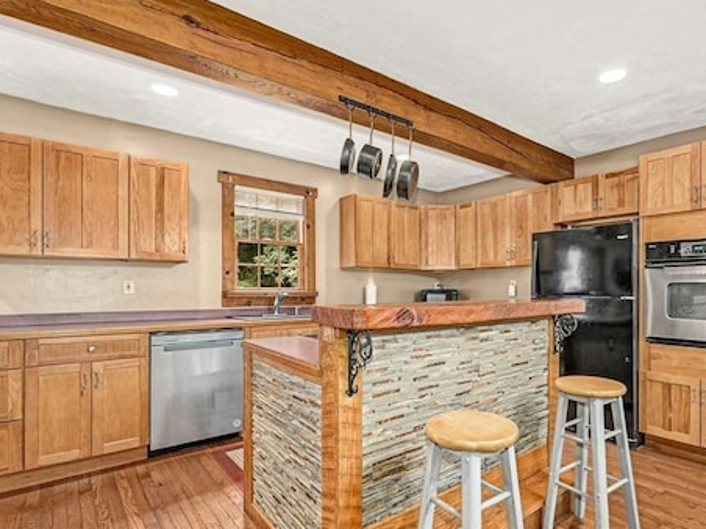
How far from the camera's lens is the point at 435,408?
71.2 inches

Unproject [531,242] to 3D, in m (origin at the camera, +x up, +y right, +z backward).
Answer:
(0.22, 1.81, -4.04)

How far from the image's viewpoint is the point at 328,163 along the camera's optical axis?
4687 mm

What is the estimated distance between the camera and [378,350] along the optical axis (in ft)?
5.40

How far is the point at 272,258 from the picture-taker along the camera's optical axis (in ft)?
14.9

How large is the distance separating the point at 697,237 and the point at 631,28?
1653mm

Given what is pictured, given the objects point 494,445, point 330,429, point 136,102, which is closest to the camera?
point 494,445

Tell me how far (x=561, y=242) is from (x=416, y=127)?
1791 mm

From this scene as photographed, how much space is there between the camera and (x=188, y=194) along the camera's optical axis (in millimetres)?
3831

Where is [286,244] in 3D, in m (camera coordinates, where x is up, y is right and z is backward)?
(0.21, -0.68, -4.62)

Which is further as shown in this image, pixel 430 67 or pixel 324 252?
pixel 324 252

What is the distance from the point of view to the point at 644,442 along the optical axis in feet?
9.96

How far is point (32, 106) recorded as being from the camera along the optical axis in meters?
3.42

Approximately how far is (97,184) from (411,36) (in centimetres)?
254

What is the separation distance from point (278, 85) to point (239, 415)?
2564 millimetres

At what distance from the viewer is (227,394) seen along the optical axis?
348cm

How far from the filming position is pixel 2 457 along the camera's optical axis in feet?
9.12

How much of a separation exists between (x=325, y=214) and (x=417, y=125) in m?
2.18

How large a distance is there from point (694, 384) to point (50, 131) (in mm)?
5067

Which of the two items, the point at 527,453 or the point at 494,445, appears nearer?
the point at 494,445

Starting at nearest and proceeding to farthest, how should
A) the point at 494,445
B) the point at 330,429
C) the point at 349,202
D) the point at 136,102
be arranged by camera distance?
the point at 494,445 < the point at 330,429 < the point at 136,102 < the point at 349,202

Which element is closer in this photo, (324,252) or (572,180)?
(572,180)

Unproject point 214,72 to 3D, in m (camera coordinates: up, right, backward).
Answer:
(0.94, -0.66, -2.18)
